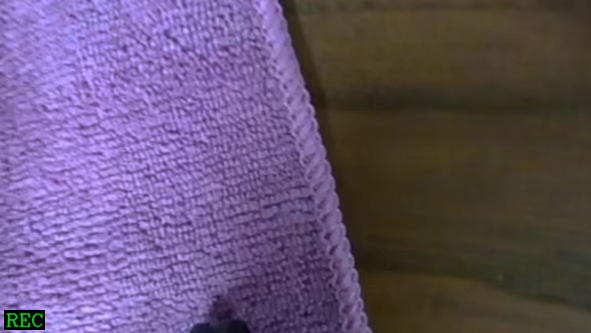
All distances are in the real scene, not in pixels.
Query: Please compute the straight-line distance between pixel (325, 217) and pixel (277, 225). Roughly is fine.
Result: approx. 9 millimeters
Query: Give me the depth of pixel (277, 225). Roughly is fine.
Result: approx. 92 millimeters
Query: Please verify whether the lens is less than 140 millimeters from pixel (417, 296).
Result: yes
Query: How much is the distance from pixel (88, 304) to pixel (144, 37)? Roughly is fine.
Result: approx. 52 millimeters
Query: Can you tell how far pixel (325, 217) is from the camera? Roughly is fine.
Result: approx. 92 millimeters
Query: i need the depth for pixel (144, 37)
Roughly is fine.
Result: approx. 93 millimeters
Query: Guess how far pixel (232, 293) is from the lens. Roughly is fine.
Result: approx. 93 millimeters
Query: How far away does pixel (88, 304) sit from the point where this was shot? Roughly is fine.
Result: approx. 92 millimeters
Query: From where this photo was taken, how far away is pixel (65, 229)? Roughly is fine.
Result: approx. 92 millimeters
